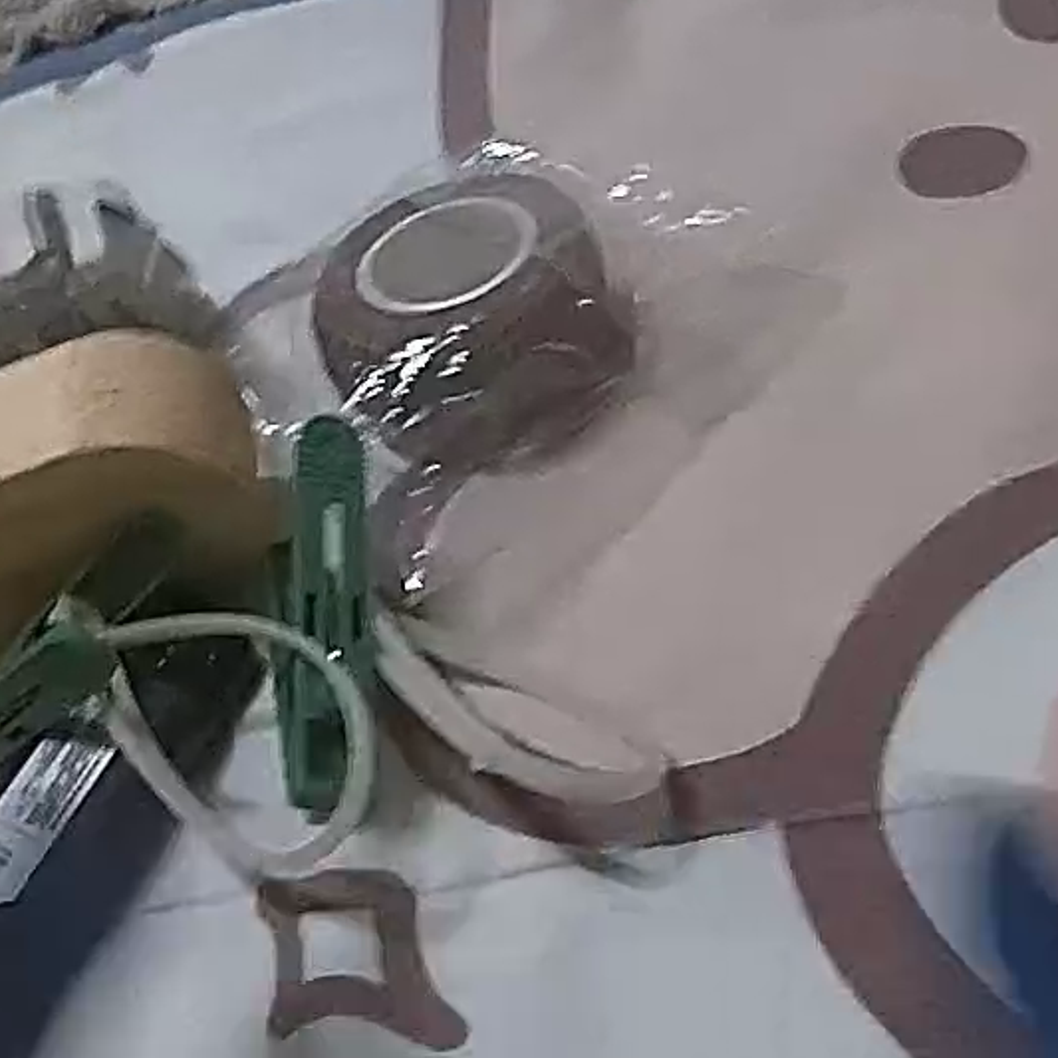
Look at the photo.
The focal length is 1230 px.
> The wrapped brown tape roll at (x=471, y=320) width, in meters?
0.046 meters
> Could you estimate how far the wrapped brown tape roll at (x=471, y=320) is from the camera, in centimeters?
17.8 centimeters
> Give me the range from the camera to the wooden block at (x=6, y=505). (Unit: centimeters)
15.9 centimeters
